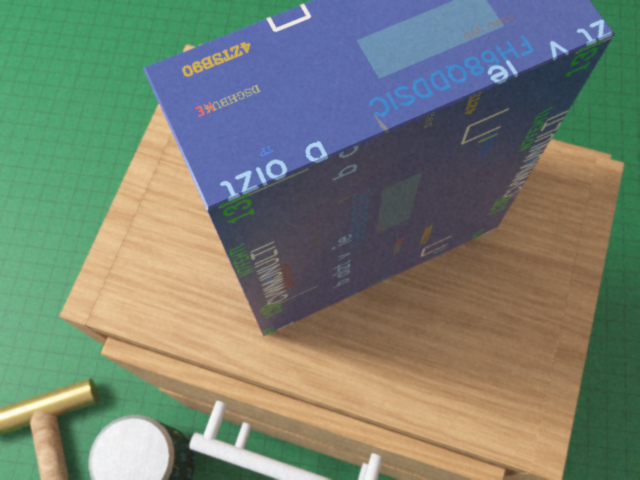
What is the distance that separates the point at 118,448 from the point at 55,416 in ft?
0.464

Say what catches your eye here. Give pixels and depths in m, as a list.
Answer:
- box (369, 133): 0.239 m

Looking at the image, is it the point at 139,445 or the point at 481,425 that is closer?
the point at 481,425

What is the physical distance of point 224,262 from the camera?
432mm

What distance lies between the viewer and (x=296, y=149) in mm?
238

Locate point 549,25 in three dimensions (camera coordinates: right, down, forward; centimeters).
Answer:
(8.4, -7.9, 25.4)

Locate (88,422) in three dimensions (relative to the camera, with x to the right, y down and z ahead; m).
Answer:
(-0.240, 0.189, 0.715)

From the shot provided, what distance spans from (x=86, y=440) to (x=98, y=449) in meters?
0.122

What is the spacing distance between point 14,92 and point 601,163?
705 millimetres

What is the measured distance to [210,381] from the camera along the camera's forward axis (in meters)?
0.426

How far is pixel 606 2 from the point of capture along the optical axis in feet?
2.905

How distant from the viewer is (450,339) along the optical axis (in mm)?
413

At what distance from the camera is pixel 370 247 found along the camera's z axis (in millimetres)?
351

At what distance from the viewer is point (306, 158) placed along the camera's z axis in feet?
0.776

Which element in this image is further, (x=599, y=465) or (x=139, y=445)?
(x=599, y=465)

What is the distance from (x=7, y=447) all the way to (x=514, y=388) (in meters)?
0.545

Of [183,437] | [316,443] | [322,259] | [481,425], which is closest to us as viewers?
[322,259]

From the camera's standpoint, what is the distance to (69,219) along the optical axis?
2.609 feet
